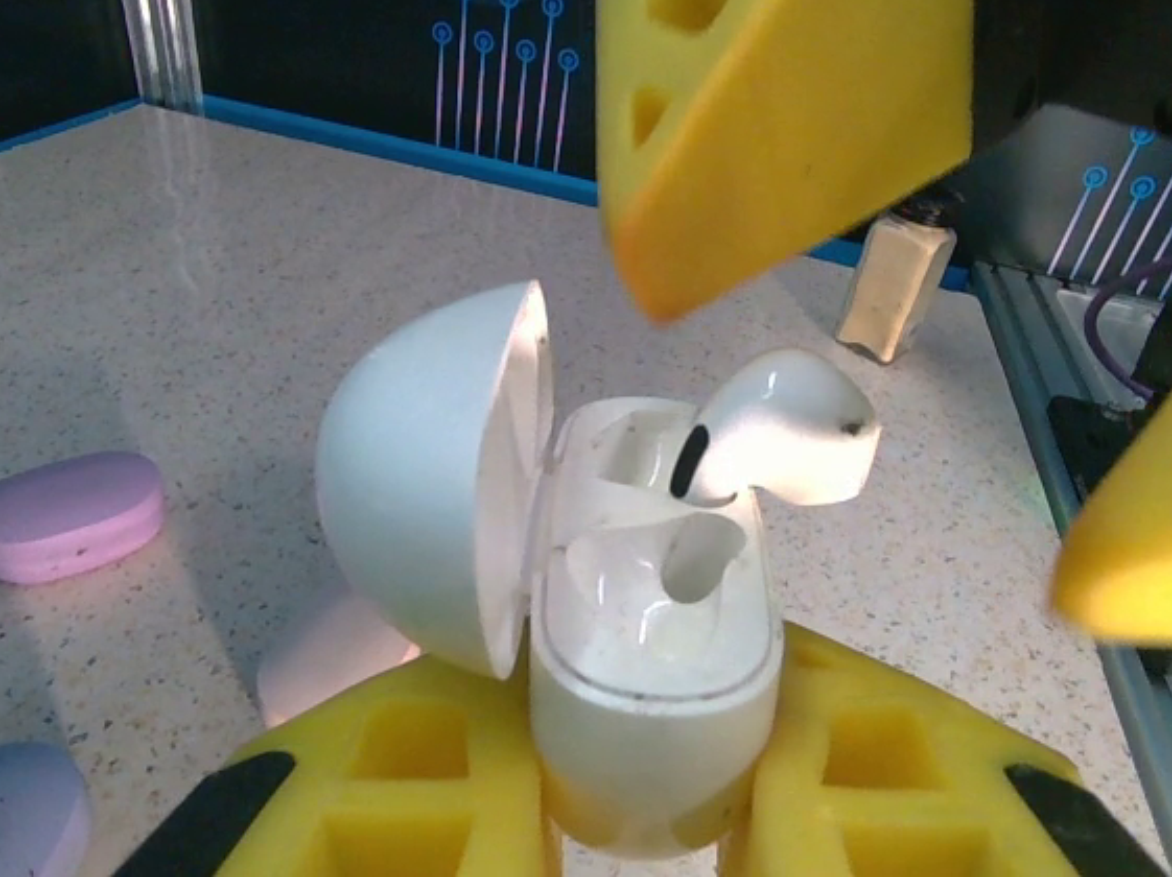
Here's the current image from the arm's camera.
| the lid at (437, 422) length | 27 mm |
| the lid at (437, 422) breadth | 18 mm |
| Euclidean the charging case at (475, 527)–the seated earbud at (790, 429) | 33 mm |
